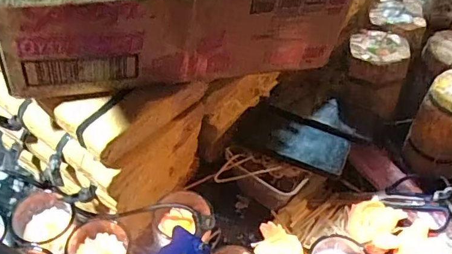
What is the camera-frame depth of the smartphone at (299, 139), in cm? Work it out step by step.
Edges: (241, 119), (345, 162)
Actual size across the view ≈ 15.9 cm
Apparent size = √((345 − 241)² + (162 − 119)²) = 113 px
Focal length ≈ 470 px
Depth = focal length × actual size / apparent size = 470 × 15.9 / 113 = 66.1 cm
